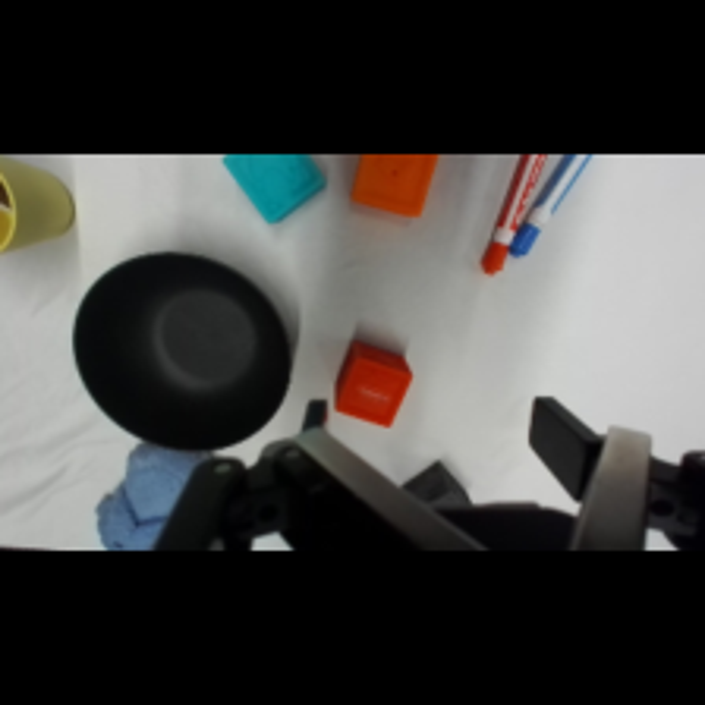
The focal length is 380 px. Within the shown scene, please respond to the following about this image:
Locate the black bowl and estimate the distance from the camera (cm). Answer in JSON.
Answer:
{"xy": [187, 350], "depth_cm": 37.5}

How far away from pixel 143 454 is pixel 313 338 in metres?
0.193

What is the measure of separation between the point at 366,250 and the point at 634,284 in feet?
0.887

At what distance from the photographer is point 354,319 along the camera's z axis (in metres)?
0.376

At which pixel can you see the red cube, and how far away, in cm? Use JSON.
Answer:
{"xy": [376, 382], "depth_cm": 34.6}

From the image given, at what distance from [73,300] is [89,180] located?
109mm

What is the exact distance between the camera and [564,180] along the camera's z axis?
332 mm

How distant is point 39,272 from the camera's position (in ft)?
1.137

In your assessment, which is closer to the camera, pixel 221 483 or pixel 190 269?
pixel 221 483

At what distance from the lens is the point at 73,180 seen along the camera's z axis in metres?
0.325

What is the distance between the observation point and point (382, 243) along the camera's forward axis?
35.5 cm

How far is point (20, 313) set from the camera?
35.7cm

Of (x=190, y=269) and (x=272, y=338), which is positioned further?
(x=272, y=338)

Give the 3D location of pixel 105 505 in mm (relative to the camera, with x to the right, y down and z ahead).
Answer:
(-261, 156, 399)

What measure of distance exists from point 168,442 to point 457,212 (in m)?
0.335

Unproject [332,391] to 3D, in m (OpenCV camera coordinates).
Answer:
(-0.023, 0.036, 0.399)

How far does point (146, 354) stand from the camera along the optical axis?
1.196 feet

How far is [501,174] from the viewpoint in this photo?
0.342 meters

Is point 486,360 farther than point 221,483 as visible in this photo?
Yes
